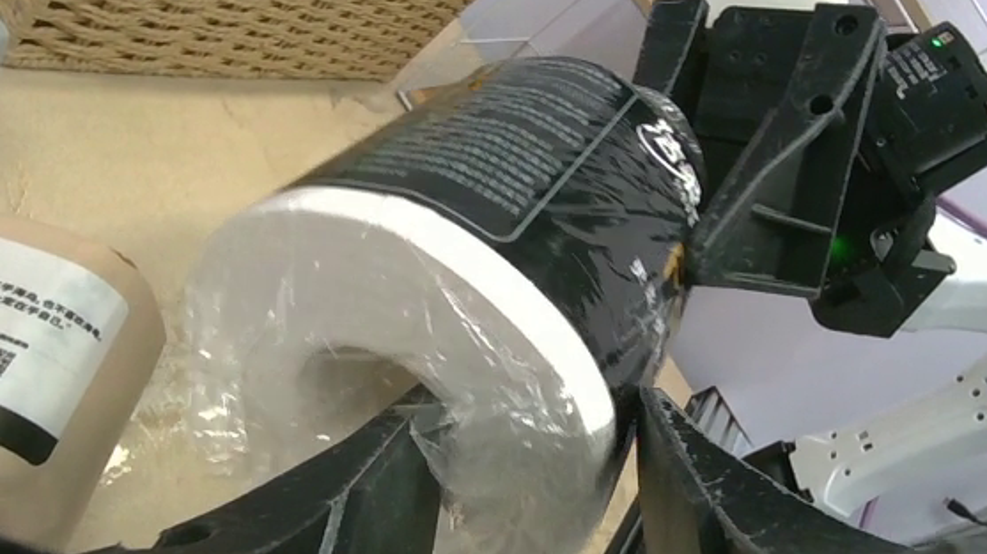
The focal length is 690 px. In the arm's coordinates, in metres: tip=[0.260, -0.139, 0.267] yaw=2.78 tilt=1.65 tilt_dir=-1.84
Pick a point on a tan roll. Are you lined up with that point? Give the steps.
Tan roll: pixel (80, 317)
Where the gripper would land if lowered vertically: (540, 393)
Gap right in the image ~ -0.072 m
Gap up in the image ~ 0.071 m
Image right, in the arm's axes = (cos(yaw), sin(yaw)) = (cos(2.78), sin(2.78)) = (-0.935, 0.354)
Image up, in the arm's axes = (-sin(yaw), cos(yaw)) = (-0.354, -0.935)
Move = gap right * image right + gap up * image up = -0.072 * (-0.935, 0.354) + 0.071 * (-0.354, -0.935) = (0.042, -0.092) m
Target = tip + move = (0.260, -0.139) + (0.042, -0.092) = (0.302, -0.231) m
Distance to move = sqrt(0.042**2 + (-0.092)**2) = 0.101 m
Lined up (within 0.02 m)? 0.101 >= 0.02, so no
